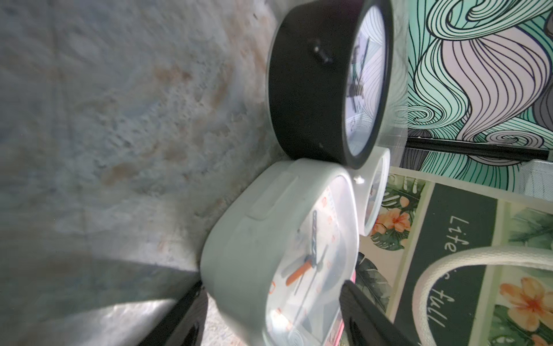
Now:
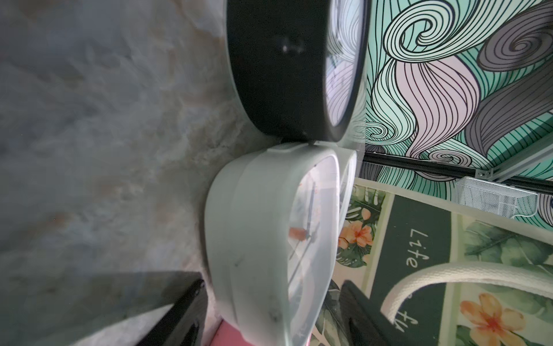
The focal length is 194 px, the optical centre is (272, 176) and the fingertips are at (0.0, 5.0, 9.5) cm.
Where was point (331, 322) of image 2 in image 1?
[370, 296]
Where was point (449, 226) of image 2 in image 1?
[493, 213]
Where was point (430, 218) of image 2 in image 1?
[473, 206]
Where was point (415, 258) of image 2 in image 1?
[454, 243]
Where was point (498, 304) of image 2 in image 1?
[540, 288]
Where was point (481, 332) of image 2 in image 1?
[520, 312]
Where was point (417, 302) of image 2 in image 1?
[454, 281]
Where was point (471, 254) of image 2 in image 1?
[516, 241]
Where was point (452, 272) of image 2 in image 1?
[489, 254]
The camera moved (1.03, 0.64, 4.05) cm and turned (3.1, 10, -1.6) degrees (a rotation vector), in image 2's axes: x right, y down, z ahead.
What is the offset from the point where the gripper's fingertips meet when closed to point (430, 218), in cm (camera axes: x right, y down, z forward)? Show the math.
In image 1: (473, 206)
Lens distortion: small
Corrected for the turn = (473, 206) rotated by (-3.1, -10, 1.6) degrees = (414, 216)
Disparity in x = 414 − 430 = -16 px
Pixels from centre = 414 − 272 = 142 px
Depth = (focal length × move right − pixels from centre × move ahead) ÷ disparity = (194 × 1.03 − 142 × 4.05) ÷ (-16) = (199.82 − 575.1) ÷ (-16) = -375.28 ÷ (-16) = 23.5 cm
Right of the camera ≈ 19.2 cm
Down from the camera ≈ 4.7 cm
Offset = (right, down, depth) − fingertips = (19.2, 4.7, 23.5) − (0.0, 5.0, 9.5) = (19.2, -0.3, 14.0) cm
Would the fingertips close on that exact spot? no
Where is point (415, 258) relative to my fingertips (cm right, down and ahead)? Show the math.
In image 1: (454, 243)
Lens distortion: small
Corrected for the turn = (454, 243) rotated by (-3.1, -10, 1.6) degrees = (400, 249)
Disparity in x = 400 − 415 = -15 px
Pixels from centre = 400 − 272 = 128 px
Depth = (focal length × move right − pixels from centre × move ahead) ÷ disparity = (194 × 1.03 − 128 × 4.05) ÷ (-15) = (199.82 − 518.4) ÷ (-15) = -318.58 ÷ (-15) = 21.2 cm
Right of the camera ≈ 15.7 cm
Down from the camera ≈ 8.4 cm
Offset = (right, down, depth) − fingertips = (15.7, 8.4, 21.2) − (0.0, 5.0, 9.5) = (15.7, 3.4, 11.7) cm
Would the fingertips close on that exact spot? no
